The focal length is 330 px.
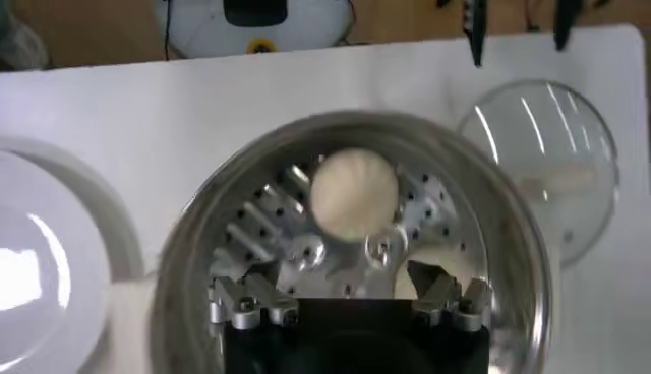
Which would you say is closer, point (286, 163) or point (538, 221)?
point (286, 163)

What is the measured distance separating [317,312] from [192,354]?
6.33 inches

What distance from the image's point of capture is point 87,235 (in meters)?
0.39

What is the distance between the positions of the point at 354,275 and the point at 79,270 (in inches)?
13.06

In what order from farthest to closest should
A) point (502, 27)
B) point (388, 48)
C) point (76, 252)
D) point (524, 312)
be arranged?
point (502, 27) → point (388, 48) → point (76, 252) → point (524, 312)

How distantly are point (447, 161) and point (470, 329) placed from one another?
173 mm

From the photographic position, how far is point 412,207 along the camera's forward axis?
0.31 m

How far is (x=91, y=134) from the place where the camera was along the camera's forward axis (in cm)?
39.7

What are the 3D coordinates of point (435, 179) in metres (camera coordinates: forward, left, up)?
(0.310, -0.099, 0.008)

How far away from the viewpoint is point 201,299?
273mm

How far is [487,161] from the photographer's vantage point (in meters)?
0.25

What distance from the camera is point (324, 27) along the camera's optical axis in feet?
3.11

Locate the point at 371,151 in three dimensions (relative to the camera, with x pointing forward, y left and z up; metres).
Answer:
(0.290, -0.037, 0.032)

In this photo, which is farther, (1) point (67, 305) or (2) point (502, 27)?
(2) point (502, 27)

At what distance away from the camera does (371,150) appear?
29.1 centimetres

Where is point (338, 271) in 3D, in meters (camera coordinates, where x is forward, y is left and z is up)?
(0.300, -0.008, -0.075)

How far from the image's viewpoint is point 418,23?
1247 millimetres

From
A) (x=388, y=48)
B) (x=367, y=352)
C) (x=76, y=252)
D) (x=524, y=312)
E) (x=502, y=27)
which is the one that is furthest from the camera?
(x=502, y=27)

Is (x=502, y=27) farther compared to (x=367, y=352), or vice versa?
(x=502, y=27)

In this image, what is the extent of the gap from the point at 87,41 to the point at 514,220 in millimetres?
1269

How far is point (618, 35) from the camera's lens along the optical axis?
51.3 centimetres

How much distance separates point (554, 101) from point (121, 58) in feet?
3.83

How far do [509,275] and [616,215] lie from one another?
37.9 centimetres
